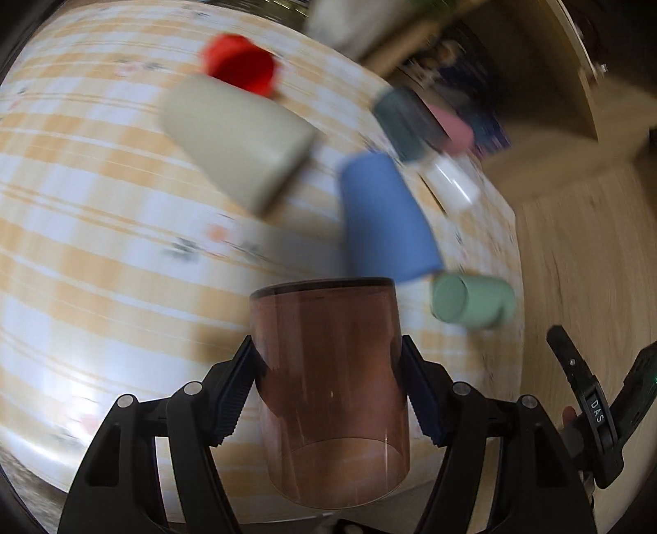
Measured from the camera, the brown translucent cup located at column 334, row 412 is 8 cm away.
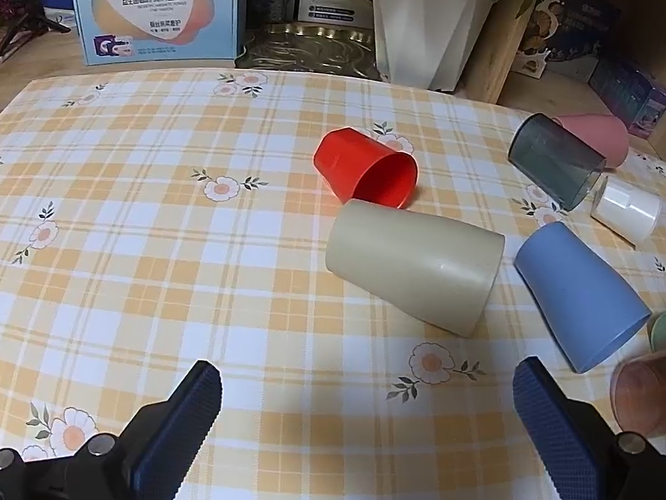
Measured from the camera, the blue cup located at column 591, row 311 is 23 cm away.
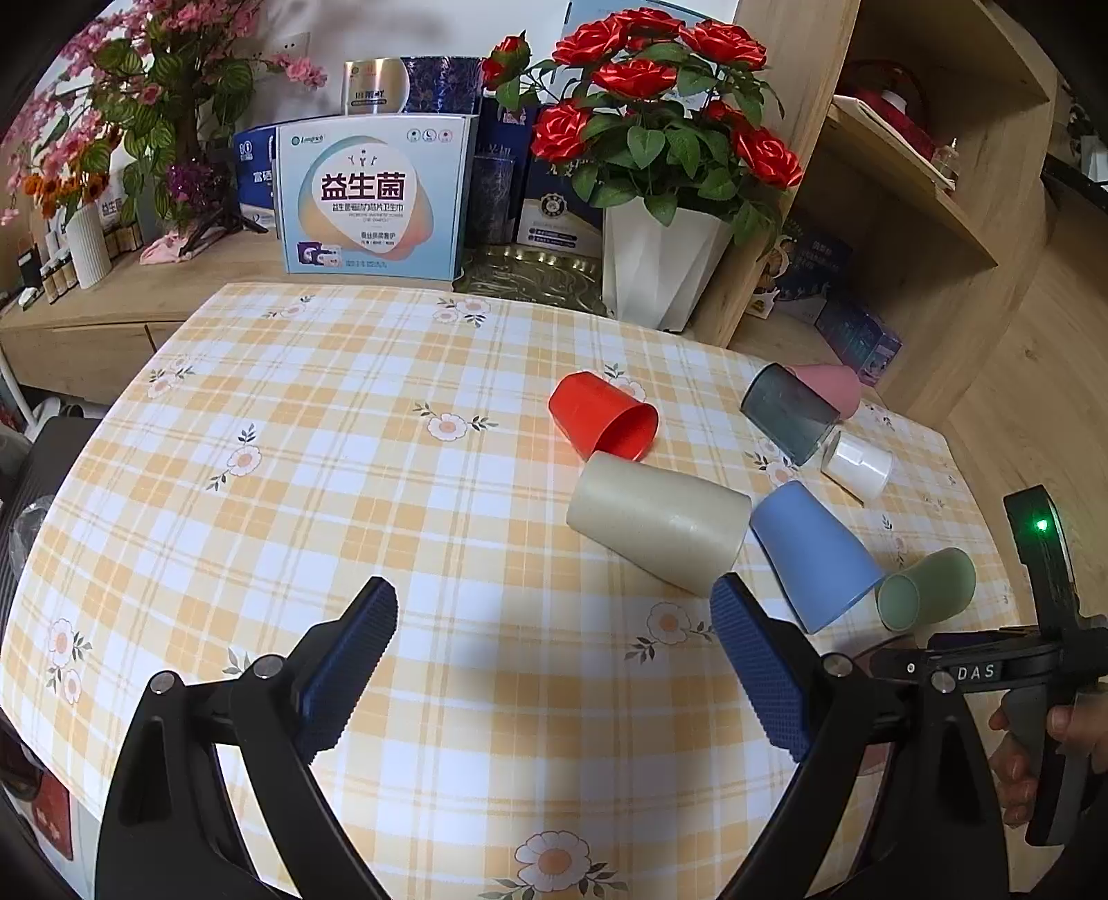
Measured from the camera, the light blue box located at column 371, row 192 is 44 cm away.
